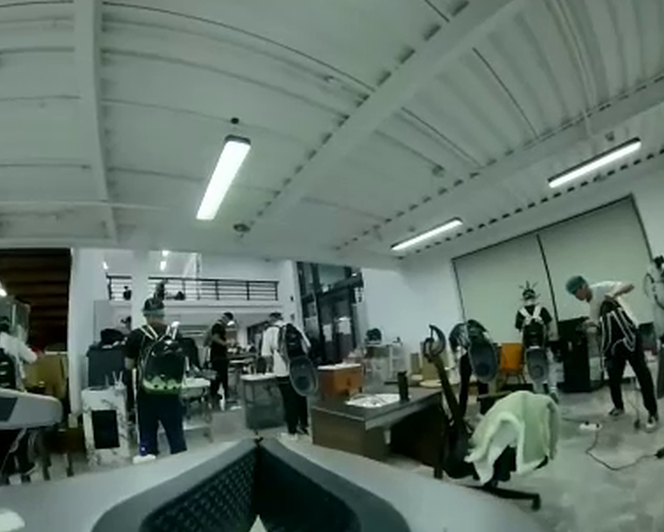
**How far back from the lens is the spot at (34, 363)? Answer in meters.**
Roughly 1.686m

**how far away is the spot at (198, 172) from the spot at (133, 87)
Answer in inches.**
Roughly 42.2in

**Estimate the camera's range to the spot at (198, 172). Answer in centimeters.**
Roughly 236.9cm

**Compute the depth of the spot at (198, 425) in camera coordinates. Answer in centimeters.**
Roughly 263.9cm

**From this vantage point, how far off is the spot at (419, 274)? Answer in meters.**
Roughly 5.290m

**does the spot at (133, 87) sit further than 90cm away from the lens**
Yep

